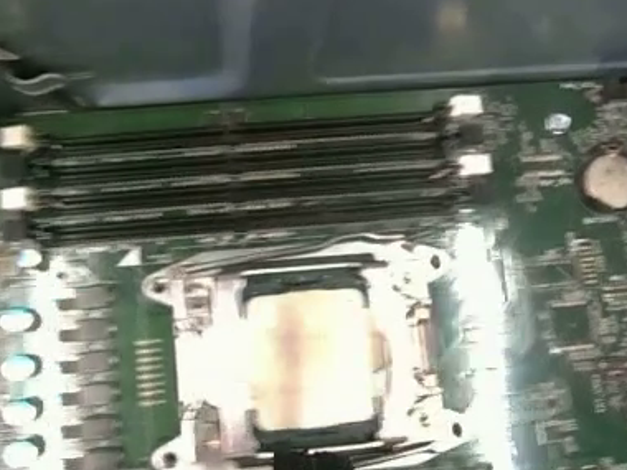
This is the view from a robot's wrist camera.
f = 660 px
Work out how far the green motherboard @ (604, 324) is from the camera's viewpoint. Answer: 0.236m.
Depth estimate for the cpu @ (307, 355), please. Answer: 0.213m.
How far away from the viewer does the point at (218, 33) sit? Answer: 0.193m.
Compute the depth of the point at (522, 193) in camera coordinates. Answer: 0.240m.
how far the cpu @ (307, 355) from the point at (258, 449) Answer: 0.034m.
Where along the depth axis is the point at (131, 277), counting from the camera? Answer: 0.218m.
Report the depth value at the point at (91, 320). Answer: 0.212m.
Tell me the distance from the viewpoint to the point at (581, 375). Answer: 0.232m.
